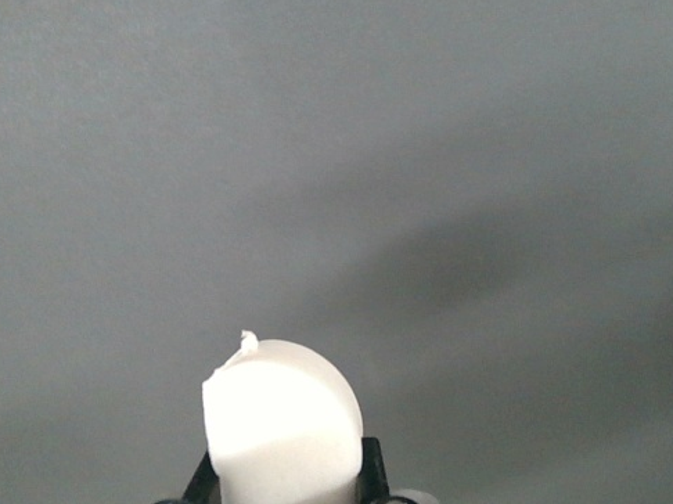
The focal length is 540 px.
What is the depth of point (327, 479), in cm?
14.0
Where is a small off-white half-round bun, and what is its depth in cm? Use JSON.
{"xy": [283, 464], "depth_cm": 13.8}
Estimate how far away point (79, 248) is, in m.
0.377
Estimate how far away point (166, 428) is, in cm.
43.2
